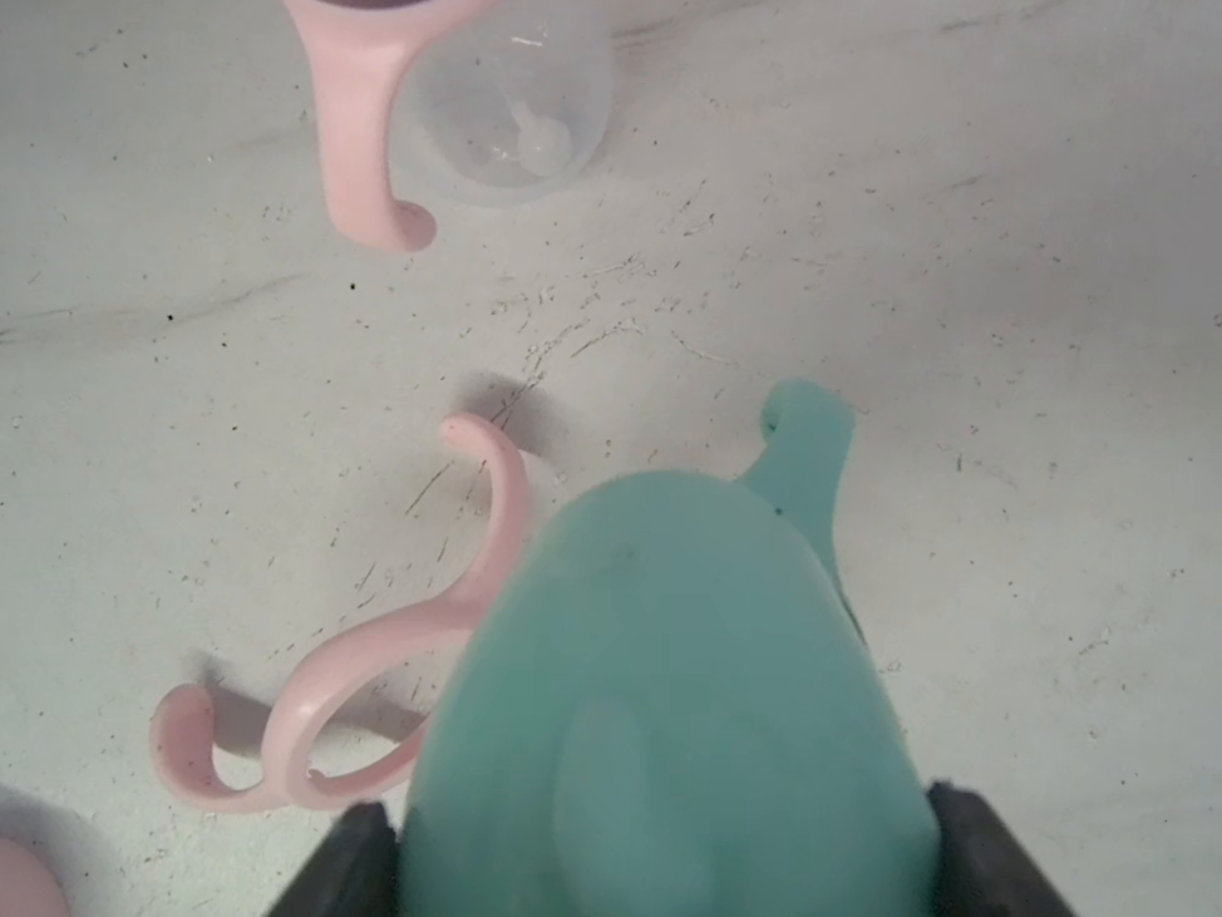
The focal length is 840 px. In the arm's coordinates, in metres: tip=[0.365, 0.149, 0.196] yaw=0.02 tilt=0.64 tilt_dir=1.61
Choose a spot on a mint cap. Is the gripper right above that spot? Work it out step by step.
Mint cap: at (665, 647)
Where the gripper would land: (661, 846)
Offset right in the picture ~ 0.000 m
Offset up in the picture ~ 0.021 m
Picture right, in the arm's axes = (cos(yaw), sin(yaw)) = (cos(0.02), sin(0.02)) = (1.000, 0.020)
Picture up, in the arm's axes = (-sin(yaw), cos(yaw)) = (-0.020, 1.000)
Move = offset right * picture right + offset up * picture up = 0.000 * (1.000, 0.020) + 0.021 * (-0.020, 1.000) = (0.000, 0.021) m
Target = tip + move = (0.365, 0.149) + (0.000, 0.021) = (0.365, 0.170) m
Length of the move = sqrt(0.000**2 + 0.021**2) = 0.021 m
Lined up (within 0.02 m)? 0.021 >= 0.02, so no
